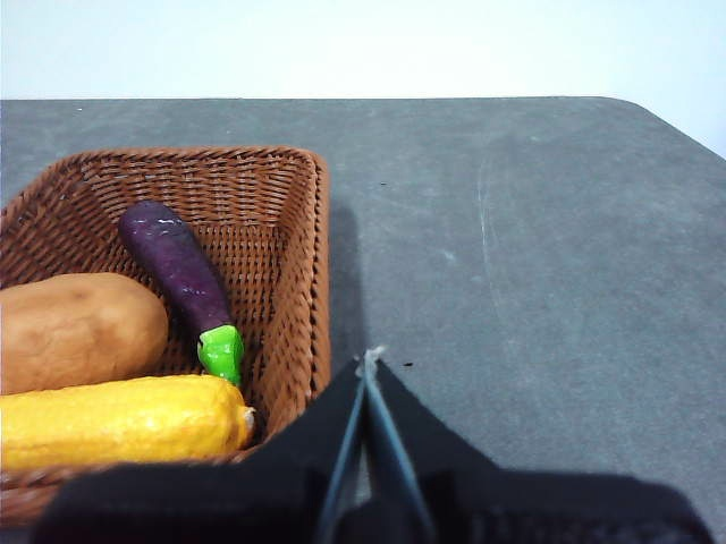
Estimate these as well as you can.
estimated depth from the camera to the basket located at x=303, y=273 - 25.5cm
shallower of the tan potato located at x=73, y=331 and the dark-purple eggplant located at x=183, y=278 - the tan potato
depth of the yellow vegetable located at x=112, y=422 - 19.7cm
